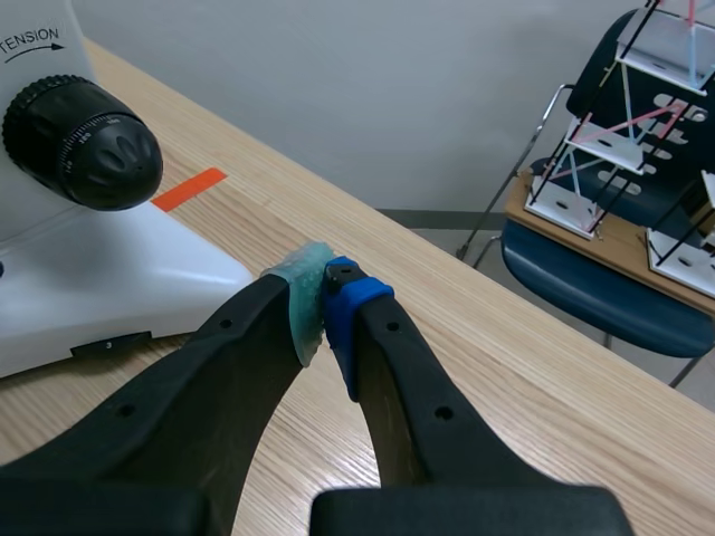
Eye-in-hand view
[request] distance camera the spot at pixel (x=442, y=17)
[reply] Estimated at 94.1 cm.
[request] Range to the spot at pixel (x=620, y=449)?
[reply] About 30.1 cm.
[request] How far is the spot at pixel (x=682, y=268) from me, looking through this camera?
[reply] Roughly 88.9 cm.
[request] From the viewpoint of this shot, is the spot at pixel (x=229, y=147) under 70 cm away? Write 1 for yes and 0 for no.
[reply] 1
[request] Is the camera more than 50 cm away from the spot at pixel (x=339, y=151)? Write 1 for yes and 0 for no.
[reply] 1
